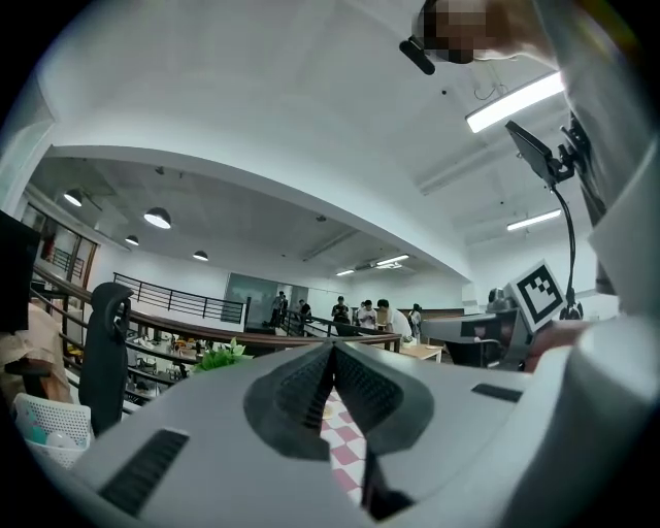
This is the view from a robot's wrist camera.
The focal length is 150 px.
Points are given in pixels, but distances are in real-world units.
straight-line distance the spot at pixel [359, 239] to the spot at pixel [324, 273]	215 cm.
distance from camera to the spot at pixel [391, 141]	193 cm.
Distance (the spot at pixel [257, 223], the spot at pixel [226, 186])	159 cm.
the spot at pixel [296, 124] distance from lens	137 cm.
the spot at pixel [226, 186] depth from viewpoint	290 cm.
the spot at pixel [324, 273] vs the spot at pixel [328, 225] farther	The spot at pixel [324, 273].
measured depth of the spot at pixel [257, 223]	440 cm.
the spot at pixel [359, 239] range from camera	471 cm.
